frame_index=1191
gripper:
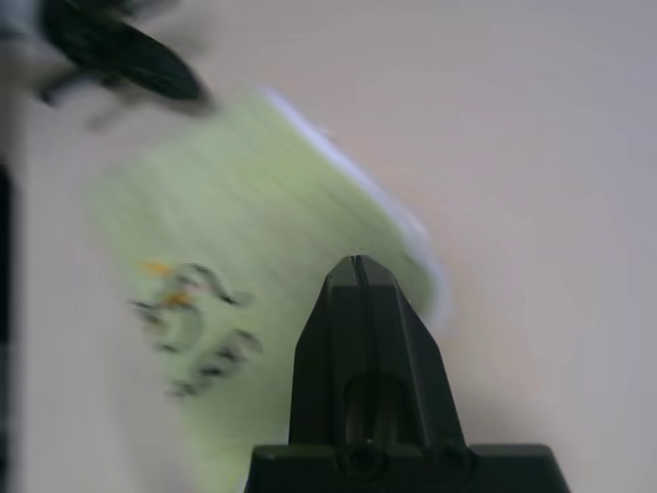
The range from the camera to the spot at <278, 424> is 159 mm.
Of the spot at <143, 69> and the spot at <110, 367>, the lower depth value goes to the spot at <110, 367>.
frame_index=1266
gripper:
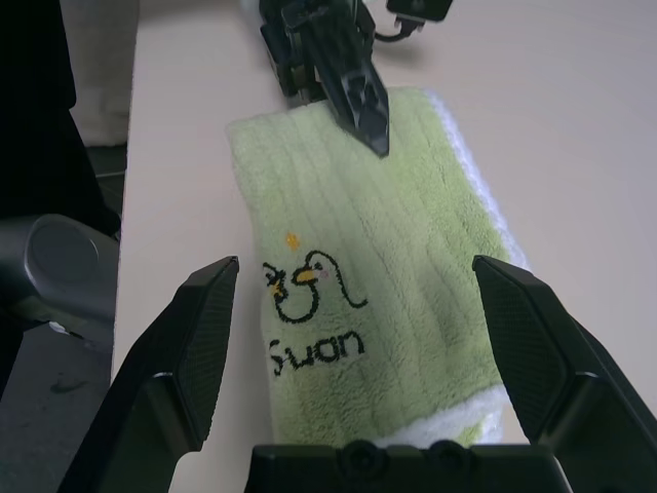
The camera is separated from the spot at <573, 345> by 81 mm.
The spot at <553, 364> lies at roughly 82 mm from the camera.
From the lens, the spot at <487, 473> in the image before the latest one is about 62 mm away.
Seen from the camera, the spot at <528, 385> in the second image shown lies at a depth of 93 mm.
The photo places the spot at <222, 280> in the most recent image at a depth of 110 mm.
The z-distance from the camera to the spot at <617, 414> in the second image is 71 mm.
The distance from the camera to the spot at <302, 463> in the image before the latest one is 61 mm.
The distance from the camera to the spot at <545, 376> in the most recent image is 85 mm.
